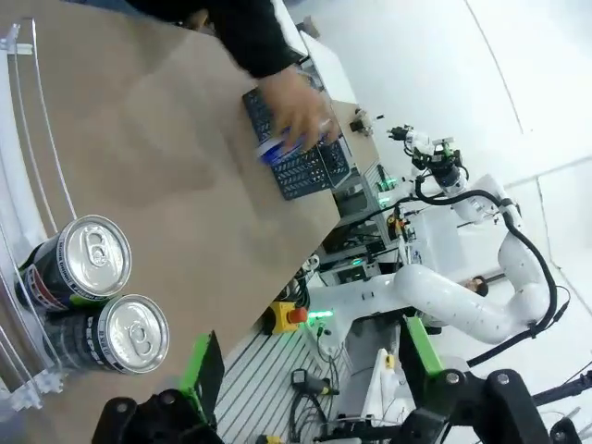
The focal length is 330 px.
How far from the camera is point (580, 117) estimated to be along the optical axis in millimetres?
3090

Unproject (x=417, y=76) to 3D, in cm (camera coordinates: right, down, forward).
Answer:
(151.3, -214.7, 387.3)

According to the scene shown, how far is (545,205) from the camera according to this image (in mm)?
3607

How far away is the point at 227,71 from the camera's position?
701 millimetres

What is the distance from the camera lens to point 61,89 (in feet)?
1.027

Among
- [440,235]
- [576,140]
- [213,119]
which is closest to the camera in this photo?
[213,119]

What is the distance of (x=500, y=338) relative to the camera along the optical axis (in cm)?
73.1

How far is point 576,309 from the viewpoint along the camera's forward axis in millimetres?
2522

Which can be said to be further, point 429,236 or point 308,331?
point 429,236

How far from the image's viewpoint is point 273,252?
0.682 m

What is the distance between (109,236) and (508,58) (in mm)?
4819

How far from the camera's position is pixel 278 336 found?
85.6cm

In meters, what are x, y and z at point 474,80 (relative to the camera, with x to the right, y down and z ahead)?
(2.227, -2.072, 3.617)

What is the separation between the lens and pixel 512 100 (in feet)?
11.403

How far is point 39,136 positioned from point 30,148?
0.021 meters

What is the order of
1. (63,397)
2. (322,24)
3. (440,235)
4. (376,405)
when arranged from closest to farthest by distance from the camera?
1. (63,397)
2. (376,405)
3. (440,235)
4. (322,24)

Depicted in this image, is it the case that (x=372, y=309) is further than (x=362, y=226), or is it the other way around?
(x=362, y=226)

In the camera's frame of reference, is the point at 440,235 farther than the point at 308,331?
Yes

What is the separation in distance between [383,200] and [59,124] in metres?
2.608

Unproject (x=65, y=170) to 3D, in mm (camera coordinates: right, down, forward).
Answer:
(-271, -79, 310)

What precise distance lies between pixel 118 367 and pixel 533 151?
15.523 feet

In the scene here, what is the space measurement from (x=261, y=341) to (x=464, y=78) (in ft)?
14.166

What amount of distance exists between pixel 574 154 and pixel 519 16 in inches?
77.93
